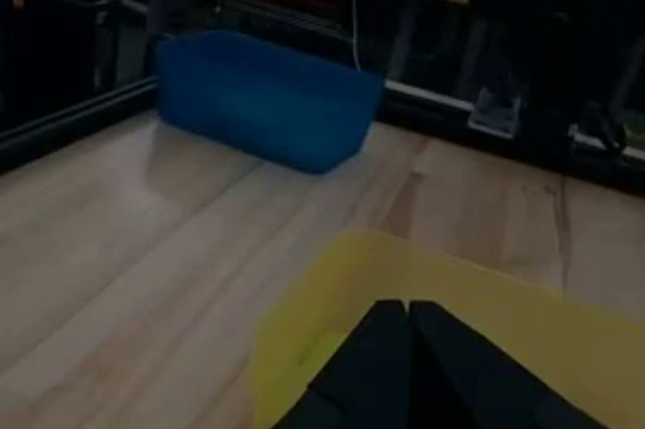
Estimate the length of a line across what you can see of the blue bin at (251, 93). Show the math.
Actual span ≈ 18.9 cm
Opposite edges: (158, 68), (365, 130)
Span in pixels = √((365 - 158)² + (130 - 68)²) = 216 px
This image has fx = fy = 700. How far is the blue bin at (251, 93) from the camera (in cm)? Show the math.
Distance = focal length · actual span / span in pixels = 700 · 18.9 / 216 = 61.2 cm
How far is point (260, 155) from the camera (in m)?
0.595
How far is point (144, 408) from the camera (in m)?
0.309
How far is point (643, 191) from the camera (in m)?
0.707
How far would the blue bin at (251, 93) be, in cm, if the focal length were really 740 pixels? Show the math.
Distance = focal length · actual span / span in pixels = 740 · 18.9 / 216 = 64.7 cm
